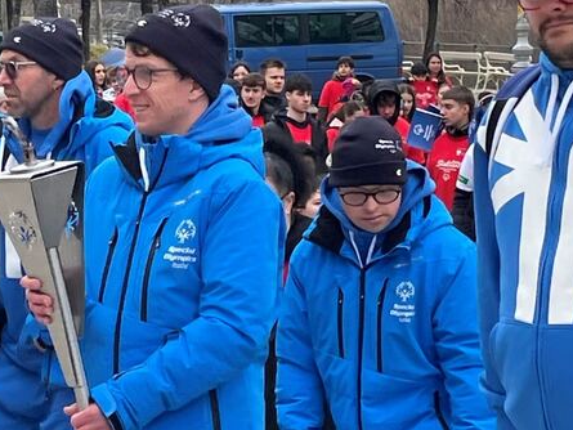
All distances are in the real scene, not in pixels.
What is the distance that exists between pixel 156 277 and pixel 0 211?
41 cm

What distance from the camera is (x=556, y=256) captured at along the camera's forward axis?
388cm

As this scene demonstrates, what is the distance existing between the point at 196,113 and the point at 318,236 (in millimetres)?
623

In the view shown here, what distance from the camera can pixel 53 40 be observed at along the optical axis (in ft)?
20.3

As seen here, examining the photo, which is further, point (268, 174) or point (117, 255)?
point (268, 174)

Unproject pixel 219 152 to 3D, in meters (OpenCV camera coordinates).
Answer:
(-0.16, -0.15, 4.76)

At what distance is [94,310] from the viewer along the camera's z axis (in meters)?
4.75

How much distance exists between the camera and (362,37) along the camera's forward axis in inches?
1379

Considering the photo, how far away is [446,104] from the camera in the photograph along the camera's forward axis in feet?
40.4

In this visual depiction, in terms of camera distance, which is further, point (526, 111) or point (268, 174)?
point (268, 174)

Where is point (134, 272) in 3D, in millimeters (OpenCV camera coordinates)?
(-364, 137, 4700)

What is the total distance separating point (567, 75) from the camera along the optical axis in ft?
12.8

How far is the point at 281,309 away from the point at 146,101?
2.74 ft

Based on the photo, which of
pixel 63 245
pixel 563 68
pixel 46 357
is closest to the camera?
pixel 563 68

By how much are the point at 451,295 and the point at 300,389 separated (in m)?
0.47

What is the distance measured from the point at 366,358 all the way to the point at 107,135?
1.41 meters

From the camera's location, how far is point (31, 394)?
6178 millimetres

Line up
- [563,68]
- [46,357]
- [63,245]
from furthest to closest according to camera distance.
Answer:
[46,357] → [63,245] → [563,68]

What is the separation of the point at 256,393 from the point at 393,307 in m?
0.54

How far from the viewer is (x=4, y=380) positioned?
621 cm

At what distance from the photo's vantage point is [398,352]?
16.9 feet

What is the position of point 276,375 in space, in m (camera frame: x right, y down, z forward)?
(-0.03, 0.47, 5.81)
